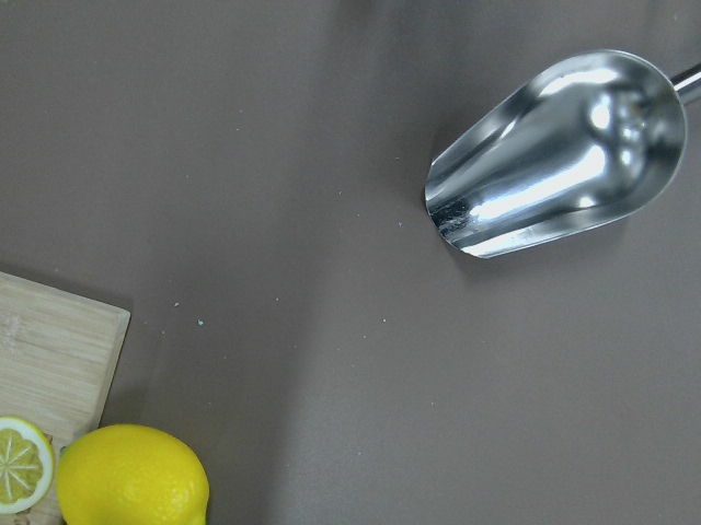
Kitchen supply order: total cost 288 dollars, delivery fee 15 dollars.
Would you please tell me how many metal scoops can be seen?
One metal scoop

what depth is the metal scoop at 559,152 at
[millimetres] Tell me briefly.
I'd estimate 304 mm.

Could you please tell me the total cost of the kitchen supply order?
288 dollars

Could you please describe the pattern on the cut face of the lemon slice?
It has pale lines radiating from the centre that divide it into yellow wedge-shaped segments.

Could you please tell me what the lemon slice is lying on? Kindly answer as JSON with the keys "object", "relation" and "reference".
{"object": "lemon slice", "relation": "on", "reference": "wooden board"}

